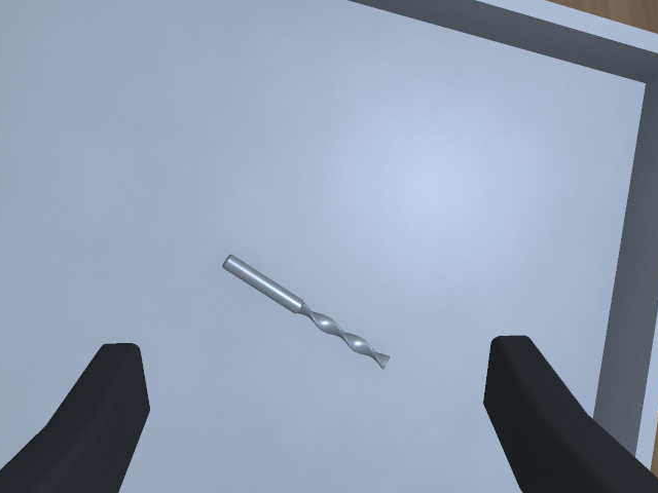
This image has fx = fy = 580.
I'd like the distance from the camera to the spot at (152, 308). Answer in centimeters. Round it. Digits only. 18
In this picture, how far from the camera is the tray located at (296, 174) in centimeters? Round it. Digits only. 19
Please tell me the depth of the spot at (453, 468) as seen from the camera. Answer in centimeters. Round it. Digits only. 20
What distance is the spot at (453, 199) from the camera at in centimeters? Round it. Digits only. 20
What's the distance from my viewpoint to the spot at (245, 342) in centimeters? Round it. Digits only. 19
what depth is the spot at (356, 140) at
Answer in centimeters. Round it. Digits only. 19
